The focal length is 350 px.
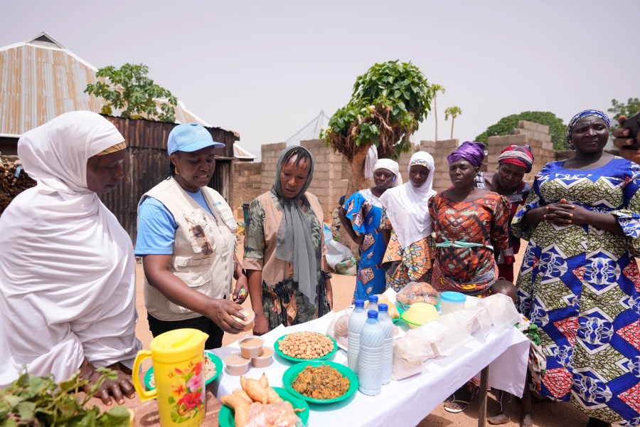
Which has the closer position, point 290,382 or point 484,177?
point 290,382

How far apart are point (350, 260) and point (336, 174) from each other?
438cm

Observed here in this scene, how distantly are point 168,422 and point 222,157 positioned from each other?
27.9 ft

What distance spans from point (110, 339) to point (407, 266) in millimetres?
2386

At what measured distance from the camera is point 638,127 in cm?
202

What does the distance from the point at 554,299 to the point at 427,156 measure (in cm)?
160

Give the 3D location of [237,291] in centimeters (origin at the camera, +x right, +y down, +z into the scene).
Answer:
(-52, 49, 221)

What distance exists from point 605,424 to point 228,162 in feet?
30.7

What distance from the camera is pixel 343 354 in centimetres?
175

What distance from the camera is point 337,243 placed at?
7062 millimetres

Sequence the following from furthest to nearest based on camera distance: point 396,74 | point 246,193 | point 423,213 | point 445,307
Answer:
1. point 246,193
2. point 396,74
3. point 423,213
4. point 445,307

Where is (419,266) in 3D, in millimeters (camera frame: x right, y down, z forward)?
(890, 475, 3152)

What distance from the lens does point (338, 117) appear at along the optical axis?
20.4 ft

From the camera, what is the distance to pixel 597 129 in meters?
2.39

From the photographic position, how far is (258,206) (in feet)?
7.32

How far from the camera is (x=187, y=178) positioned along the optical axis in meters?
1.92

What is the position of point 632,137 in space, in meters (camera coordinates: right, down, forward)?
(1.83, -0.44, 2.06)

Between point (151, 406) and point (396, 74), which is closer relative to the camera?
point (151, 406)

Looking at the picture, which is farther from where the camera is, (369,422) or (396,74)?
(396,74)

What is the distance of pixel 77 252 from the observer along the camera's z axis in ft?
4.77

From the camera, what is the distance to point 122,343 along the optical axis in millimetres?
1590

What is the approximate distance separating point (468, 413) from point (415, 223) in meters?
1.62

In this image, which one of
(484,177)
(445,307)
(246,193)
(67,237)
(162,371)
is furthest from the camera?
(246,193)
